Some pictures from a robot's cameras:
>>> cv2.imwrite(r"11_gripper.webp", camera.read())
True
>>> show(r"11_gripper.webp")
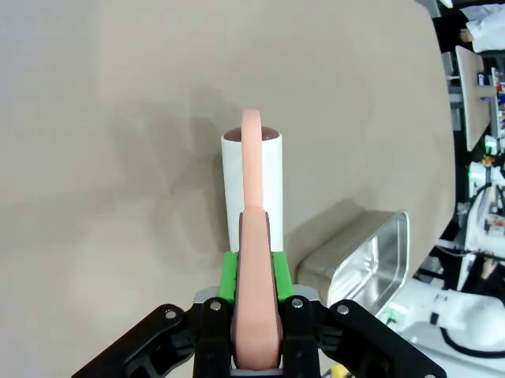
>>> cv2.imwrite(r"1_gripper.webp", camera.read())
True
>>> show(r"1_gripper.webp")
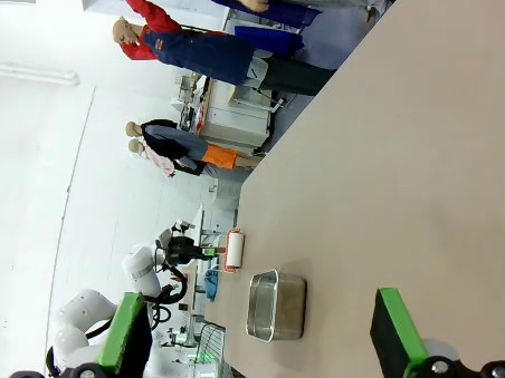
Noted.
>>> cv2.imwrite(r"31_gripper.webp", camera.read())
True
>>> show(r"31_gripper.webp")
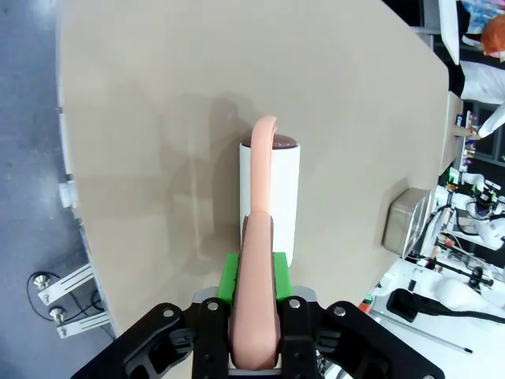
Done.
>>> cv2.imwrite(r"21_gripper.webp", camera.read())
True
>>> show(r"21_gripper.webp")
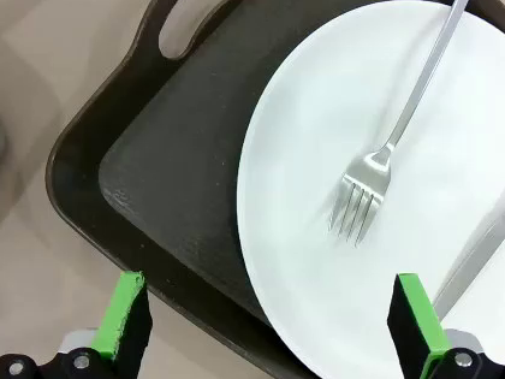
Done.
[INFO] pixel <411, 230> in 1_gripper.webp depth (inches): 16
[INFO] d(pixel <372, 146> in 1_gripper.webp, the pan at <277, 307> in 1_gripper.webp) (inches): 12
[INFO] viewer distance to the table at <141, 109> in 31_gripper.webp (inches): 6
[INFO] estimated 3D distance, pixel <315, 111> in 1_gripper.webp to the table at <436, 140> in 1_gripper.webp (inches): 16
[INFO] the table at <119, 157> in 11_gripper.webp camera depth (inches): 8
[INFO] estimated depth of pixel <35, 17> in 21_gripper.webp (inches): 9
